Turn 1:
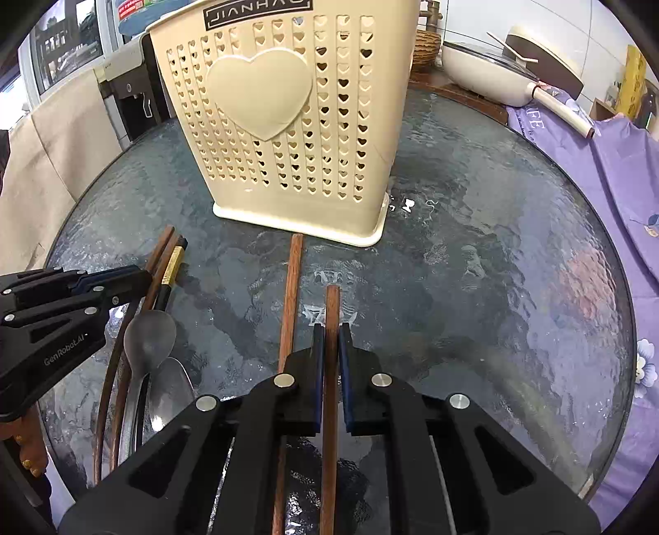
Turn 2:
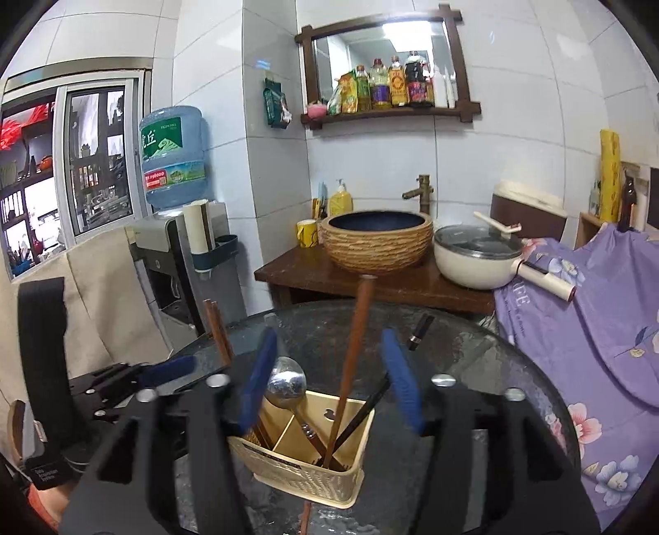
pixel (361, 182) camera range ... 108.2 centimetres
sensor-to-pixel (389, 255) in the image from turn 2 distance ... 71.5 centimetres
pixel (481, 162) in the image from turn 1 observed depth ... 24.7 centimetres
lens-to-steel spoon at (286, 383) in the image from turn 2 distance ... 20.8 centimetres
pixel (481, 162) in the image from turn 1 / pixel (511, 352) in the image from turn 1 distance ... 22.9 centimetres
